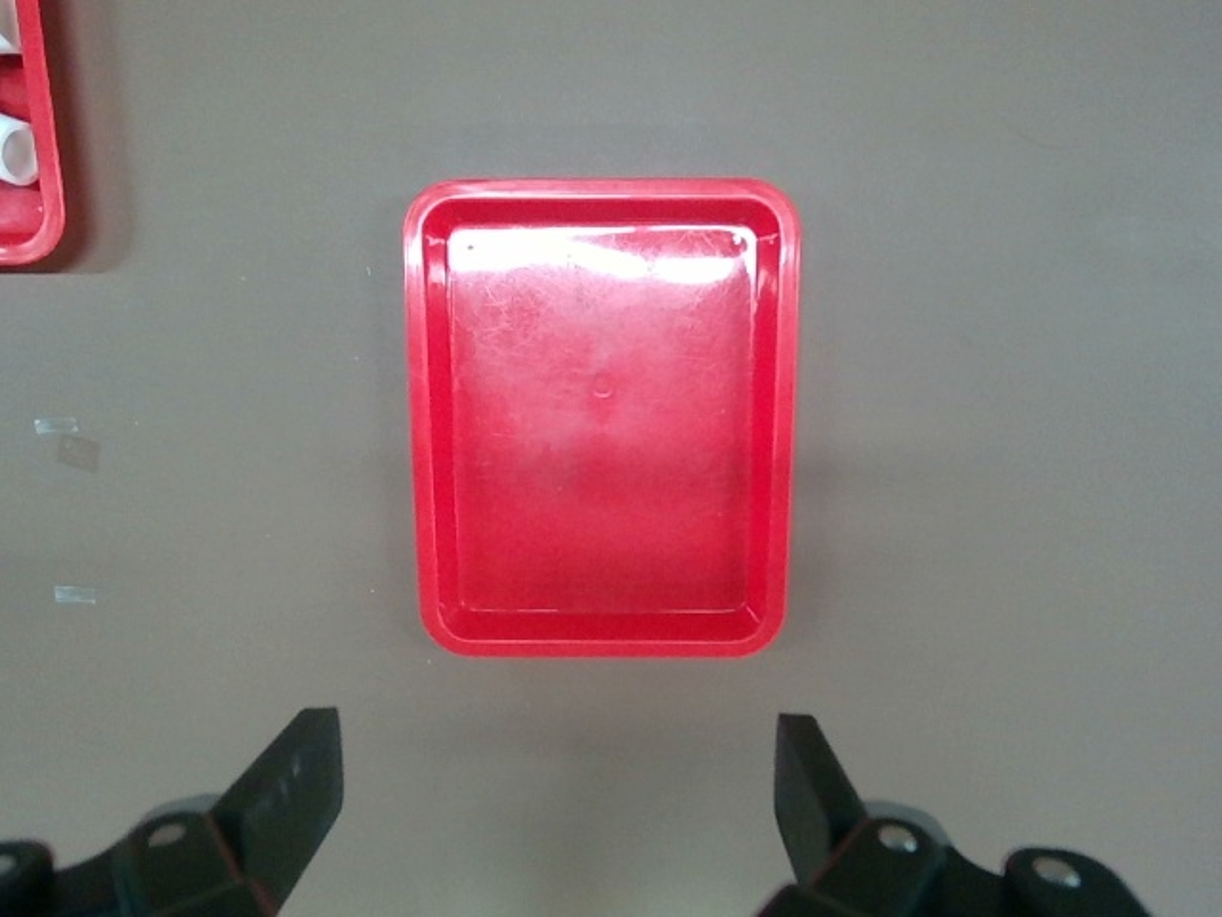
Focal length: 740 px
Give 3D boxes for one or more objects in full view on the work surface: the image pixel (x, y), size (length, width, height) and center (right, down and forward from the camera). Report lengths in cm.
red plastic tray: [602, 377], [32.6, 26.2, 3.1], [-0.5, -2.3, 52.5] cm

